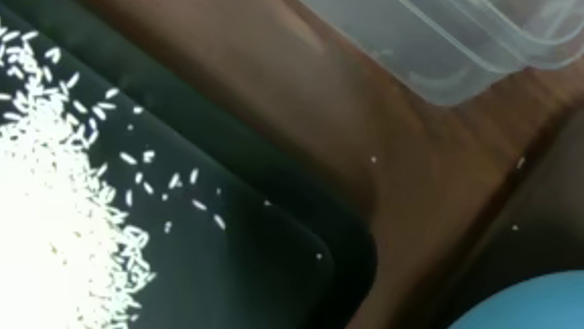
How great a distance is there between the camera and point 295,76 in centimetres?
31.5

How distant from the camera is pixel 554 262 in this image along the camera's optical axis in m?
0.312

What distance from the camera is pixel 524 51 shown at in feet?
0.768

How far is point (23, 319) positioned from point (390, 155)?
174 mm

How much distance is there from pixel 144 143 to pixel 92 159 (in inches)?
0.89

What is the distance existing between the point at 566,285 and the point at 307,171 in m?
0.128

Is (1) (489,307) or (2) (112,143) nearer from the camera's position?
(1) (489,307)

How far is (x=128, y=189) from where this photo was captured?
0.290 m

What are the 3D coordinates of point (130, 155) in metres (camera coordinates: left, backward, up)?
(0.068, -0.293, 0.003)

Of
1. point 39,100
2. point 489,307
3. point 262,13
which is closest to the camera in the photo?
point 489,307

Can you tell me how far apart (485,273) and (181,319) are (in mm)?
143

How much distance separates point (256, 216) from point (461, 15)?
0.399ft

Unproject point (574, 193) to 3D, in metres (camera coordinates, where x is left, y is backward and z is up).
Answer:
(-0.144, -0.322, -0.015)

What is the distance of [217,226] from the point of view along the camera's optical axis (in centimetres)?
29.2

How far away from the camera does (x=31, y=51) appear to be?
29.6 cm

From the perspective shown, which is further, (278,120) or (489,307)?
(278,120)

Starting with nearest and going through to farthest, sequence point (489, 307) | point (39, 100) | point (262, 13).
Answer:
point (489, 307) < point (39, 100) < point (262, 13)

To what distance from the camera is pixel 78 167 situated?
0.288 metres

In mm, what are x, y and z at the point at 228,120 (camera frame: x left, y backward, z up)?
(26, -288, 18)

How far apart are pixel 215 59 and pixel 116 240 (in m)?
0.092

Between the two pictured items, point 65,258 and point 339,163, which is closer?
point 65,258

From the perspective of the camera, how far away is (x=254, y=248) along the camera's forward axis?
29.2 cm

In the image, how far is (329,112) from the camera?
0.314 metres
